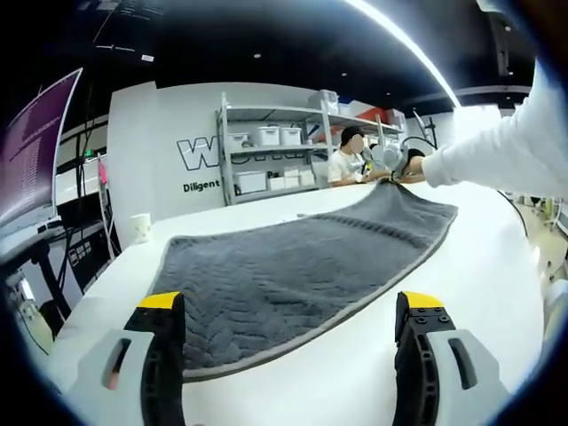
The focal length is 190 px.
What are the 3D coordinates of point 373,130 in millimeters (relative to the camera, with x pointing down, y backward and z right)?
(-1948, -3853, 2056)

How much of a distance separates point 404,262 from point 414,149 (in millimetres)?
385

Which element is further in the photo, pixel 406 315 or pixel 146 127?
pixel 146 127

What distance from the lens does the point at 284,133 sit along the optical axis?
232.9cm

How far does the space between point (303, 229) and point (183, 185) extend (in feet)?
8.231

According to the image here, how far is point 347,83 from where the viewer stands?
3.041m

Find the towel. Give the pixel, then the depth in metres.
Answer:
(292,266), 0.244 metres

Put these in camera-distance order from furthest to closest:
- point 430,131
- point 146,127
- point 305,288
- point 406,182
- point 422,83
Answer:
point 430,131 > point 422,83 > point 146,127 > point 406,182 > point 305,288

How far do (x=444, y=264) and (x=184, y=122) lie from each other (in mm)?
3009

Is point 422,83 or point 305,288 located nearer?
point 305,288

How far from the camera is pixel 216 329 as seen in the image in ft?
0.437

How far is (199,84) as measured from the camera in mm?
2209

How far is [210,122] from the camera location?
2425mm

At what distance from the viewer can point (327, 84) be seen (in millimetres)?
3068

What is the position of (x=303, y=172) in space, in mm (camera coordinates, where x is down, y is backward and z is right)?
(-615, -2863, 244)

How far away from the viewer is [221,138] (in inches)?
97.03

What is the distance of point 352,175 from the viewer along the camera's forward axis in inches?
68.14

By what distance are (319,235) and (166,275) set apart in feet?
0.893
